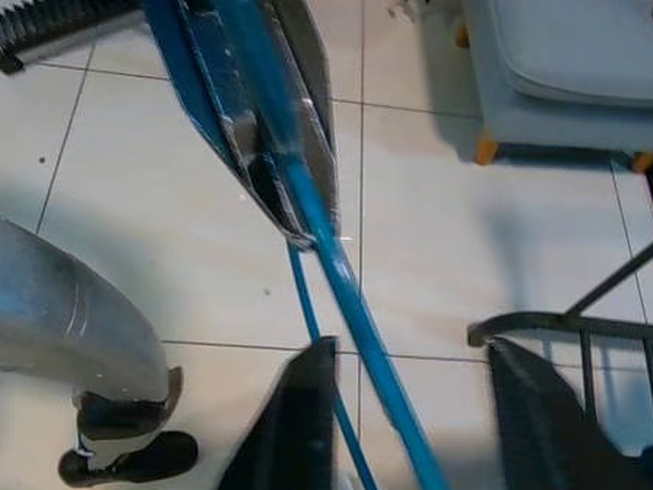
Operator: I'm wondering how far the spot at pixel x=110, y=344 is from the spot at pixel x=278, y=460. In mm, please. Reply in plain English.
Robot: Going straight from the spot at pixel x=278, y=460 to the spot at pixel x=110, y=344 covers 417 mm.
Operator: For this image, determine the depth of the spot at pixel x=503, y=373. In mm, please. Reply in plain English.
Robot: Seen from the camera, the spot at pixel x=503, y=373 lies at a depth of 97 mm.
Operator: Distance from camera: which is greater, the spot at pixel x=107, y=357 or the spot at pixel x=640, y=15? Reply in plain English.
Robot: Looking at the spot at pixel x=107, y=357 and the spot at pixel x=640, y=15, the one further back is the spot at pixel x=640, y=15.
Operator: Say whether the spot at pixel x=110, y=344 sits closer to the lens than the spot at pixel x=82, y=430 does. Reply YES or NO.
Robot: YES
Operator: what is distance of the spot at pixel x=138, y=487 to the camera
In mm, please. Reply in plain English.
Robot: The camera sees the spot at pixel x=138, y=487 at a depth of 807 mm.
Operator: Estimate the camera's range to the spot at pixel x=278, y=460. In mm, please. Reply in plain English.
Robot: Along the camera's viewing axis, the spot at pixel x=278, y=460 is 77 mm out.
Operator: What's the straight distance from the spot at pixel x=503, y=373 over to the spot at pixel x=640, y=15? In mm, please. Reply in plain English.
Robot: The spot at pixel x=640, y=15 lies at a distance from the spot at pixel x=503, y=373 of about 1021 mm.
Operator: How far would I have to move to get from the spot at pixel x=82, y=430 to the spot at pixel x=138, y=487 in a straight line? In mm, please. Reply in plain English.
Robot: The estimated distance from the spot at pixel x=138, y=487 to the spot at pixel x=82, y=430 is 290 mm.
